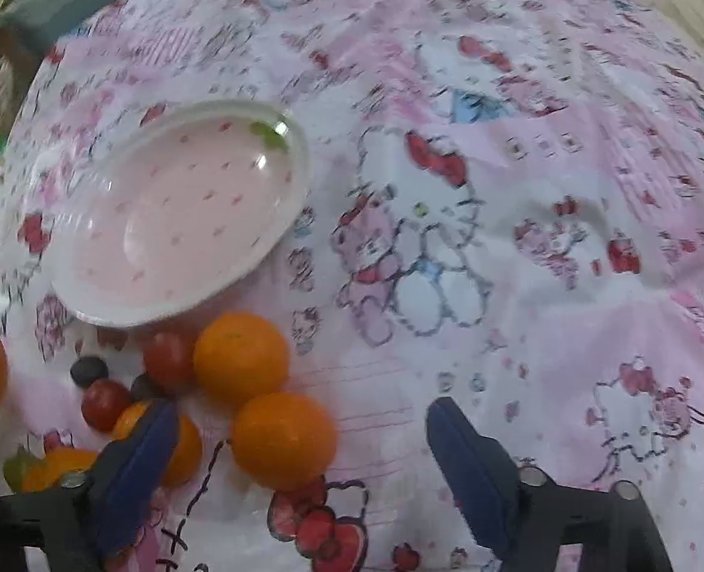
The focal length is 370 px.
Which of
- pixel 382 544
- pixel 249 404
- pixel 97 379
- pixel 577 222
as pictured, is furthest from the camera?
pixel 577 222

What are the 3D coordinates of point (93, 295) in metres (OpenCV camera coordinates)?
(-0.156, 0.004, 0.185)

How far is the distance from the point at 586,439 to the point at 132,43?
0.618 metres

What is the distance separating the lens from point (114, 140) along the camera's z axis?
0.921ft

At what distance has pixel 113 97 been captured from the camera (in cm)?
30.4

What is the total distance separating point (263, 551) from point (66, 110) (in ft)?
1.601

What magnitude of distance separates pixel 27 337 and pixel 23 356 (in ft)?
0.049

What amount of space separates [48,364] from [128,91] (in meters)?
0.310

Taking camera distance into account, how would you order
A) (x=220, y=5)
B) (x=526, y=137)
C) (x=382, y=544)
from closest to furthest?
(x=382, y=544), (x=526, y=137), (x=220, y=5)

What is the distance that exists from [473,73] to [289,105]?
0.515 feet

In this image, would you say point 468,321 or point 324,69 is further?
point 324,69

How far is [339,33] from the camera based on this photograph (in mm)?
304

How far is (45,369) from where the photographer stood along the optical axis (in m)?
0.174

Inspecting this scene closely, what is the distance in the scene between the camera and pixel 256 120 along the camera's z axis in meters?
0.247

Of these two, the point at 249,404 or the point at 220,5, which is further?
the point at 220,5

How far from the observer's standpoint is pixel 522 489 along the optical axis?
2.61 inches

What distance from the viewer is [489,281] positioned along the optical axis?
0.183 meters

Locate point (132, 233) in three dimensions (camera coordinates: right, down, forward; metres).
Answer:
(-0.156, -0.040, 0.230)

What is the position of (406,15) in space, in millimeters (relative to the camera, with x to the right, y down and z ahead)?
(72, -300, 328)

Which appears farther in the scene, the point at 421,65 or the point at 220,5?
the point at 220,5

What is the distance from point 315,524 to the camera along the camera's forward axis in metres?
0.123

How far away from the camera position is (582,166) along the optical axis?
205 mm

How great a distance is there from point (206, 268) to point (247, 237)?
31 millimetres
